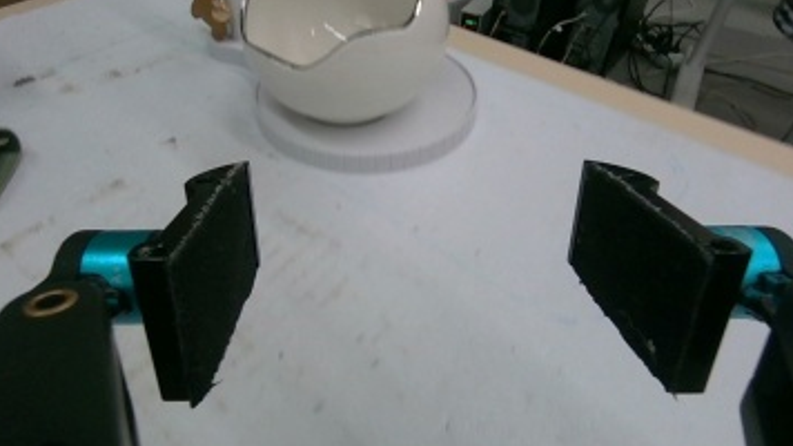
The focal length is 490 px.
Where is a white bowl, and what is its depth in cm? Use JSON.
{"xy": [346, 14], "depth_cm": 36.0}
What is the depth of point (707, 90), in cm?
152.0
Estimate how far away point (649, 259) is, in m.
0.089
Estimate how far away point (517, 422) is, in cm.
20.8
